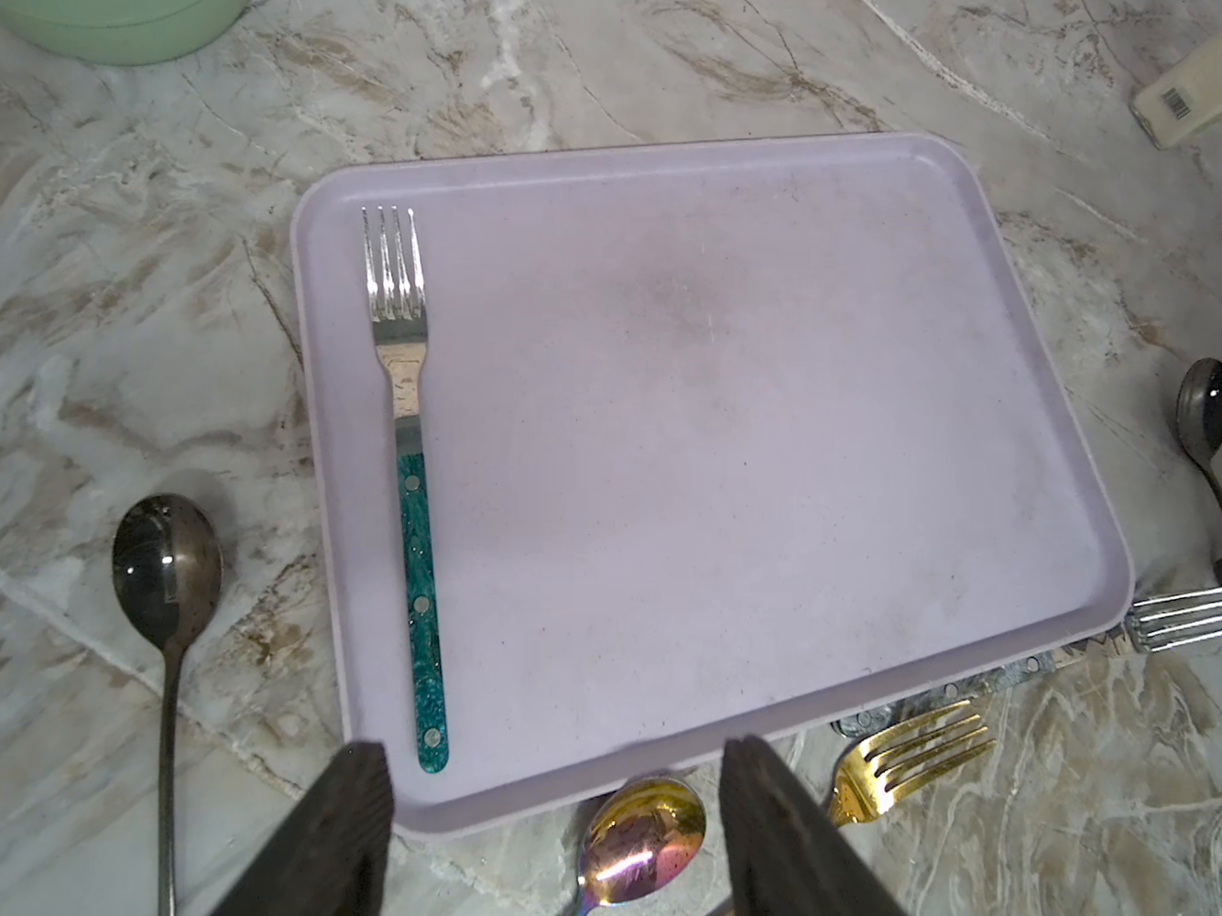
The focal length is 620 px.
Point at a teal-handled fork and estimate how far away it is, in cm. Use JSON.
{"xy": [392, 245], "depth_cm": 28.7}
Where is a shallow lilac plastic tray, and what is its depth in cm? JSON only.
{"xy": [770, 507], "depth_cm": 29.0}
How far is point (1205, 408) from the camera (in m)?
0.344
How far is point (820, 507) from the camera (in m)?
0.295
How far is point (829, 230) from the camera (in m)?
0.340
